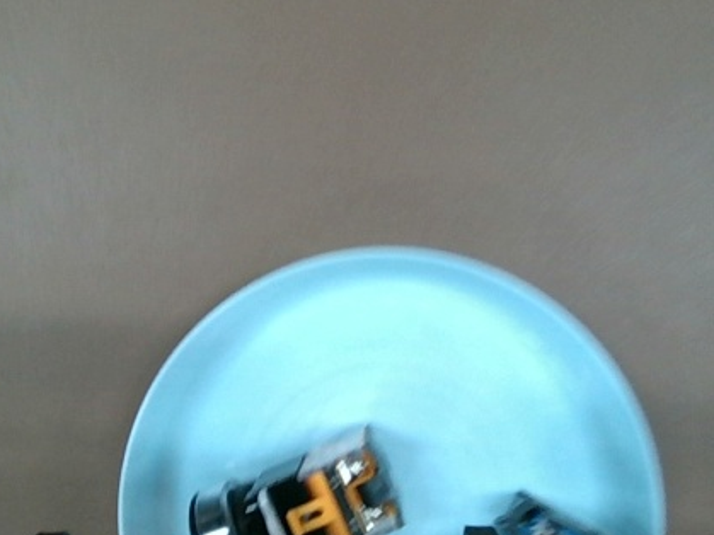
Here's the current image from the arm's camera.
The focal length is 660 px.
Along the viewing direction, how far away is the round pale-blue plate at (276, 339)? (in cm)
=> 23.9 centimetres
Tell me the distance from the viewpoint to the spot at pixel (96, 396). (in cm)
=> 24.2 centimetres
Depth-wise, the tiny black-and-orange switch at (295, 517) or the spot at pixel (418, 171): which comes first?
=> The tiny black-and-orange switch at (295, 517)
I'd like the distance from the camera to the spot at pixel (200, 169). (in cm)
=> 24.5 centimetres
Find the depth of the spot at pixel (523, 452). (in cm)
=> 23.9 centimetres
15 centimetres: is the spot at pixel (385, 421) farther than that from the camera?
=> Yes
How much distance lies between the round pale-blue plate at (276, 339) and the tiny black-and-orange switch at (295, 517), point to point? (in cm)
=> 6.4 centimetres
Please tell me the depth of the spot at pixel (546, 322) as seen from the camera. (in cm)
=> 22.8 centimetres
